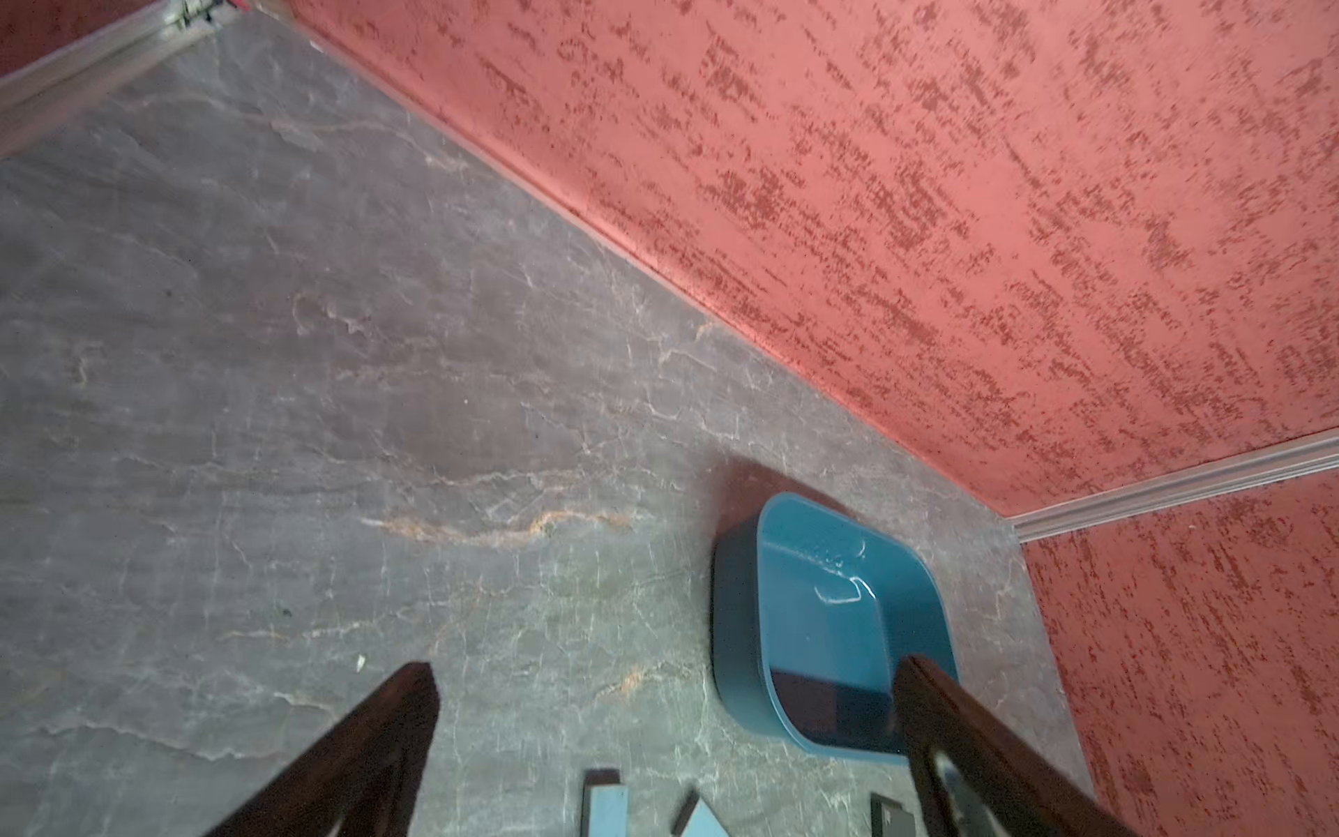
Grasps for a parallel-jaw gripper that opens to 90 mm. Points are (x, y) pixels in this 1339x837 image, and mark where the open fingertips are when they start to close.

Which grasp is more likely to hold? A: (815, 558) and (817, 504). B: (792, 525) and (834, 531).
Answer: A

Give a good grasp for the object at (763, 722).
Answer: [[833, 727], [835, 787]]

